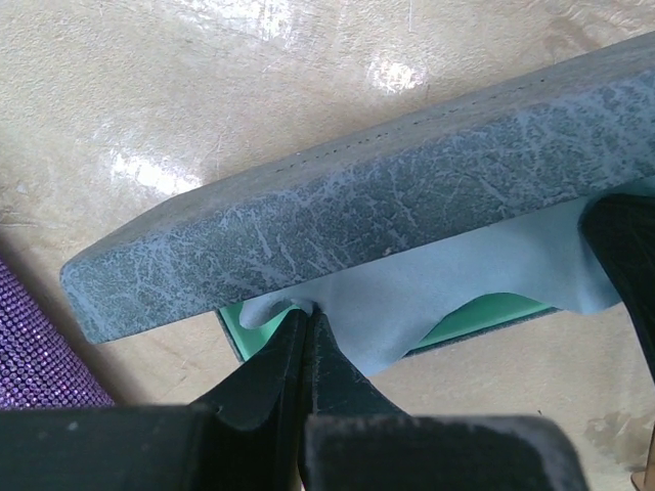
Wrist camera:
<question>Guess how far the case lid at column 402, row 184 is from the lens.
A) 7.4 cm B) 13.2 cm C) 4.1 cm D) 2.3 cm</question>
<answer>A</answer>
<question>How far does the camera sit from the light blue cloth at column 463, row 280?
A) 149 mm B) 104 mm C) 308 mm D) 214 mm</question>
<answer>A</answer>
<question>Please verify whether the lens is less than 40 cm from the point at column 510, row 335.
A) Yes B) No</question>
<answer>A</answer>
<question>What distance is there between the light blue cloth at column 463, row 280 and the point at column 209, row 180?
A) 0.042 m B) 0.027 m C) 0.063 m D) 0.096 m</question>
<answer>D</answer>
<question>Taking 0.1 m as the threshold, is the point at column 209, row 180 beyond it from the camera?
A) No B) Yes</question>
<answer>B</answer>
